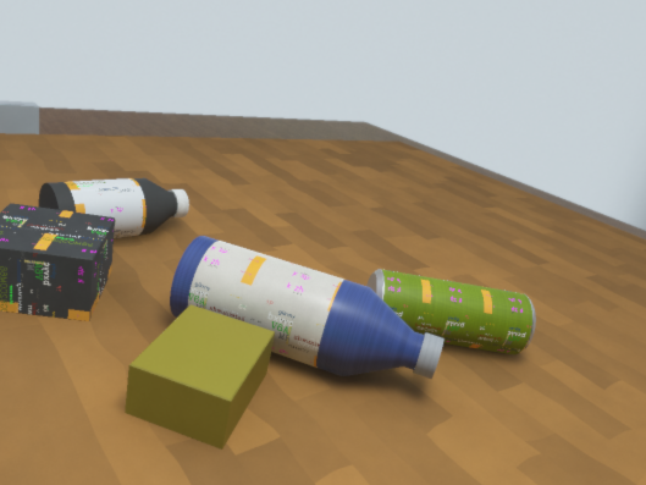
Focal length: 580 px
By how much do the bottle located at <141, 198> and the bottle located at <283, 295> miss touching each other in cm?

~11.3 centimetres

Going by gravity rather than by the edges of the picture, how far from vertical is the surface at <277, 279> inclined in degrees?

~62°

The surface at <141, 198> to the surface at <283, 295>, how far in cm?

~22.0 centimetres

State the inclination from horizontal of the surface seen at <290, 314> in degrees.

~66°

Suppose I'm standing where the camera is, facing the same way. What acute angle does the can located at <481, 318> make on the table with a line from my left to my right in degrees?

~3°

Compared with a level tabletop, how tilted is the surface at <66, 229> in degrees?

~0°

